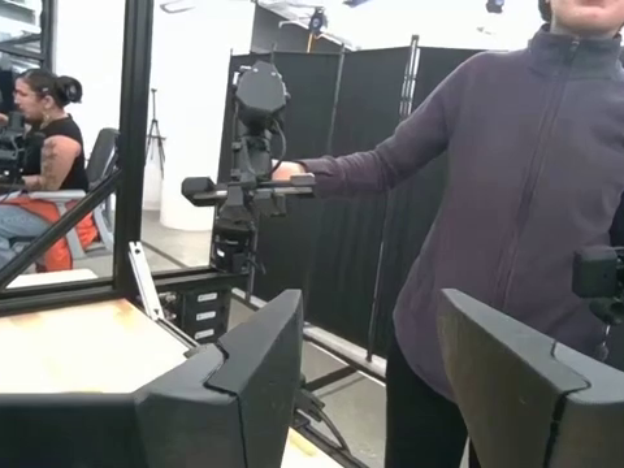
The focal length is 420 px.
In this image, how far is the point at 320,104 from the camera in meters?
2.362

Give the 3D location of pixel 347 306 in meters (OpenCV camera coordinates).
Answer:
(0.200, 0.398, 2.318)

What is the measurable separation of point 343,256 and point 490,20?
2.373m

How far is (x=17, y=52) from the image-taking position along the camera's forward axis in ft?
11.267

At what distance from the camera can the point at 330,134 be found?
7.551 ft

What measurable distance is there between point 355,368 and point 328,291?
0.449m

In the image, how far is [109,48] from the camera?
3.462 metres

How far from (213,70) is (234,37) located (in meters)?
0.331

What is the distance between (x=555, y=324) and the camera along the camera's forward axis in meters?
0.564

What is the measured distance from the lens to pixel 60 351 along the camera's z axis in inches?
23.24

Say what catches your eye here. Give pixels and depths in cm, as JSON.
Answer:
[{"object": "person", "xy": [553, 195], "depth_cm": 54.7}]

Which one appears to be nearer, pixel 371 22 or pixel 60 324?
pixel 60 324

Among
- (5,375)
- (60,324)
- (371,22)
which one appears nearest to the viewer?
(5,375)

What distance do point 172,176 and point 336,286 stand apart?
197.5cm

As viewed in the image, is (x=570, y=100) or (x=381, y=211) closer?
(x=570, y=100)

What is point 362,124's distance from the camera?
214.7cm

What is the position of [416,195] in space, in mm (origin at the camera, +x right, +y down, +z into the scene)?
(505, -184, 2006)

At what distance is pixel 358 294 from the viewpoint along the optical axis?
2.265 meters
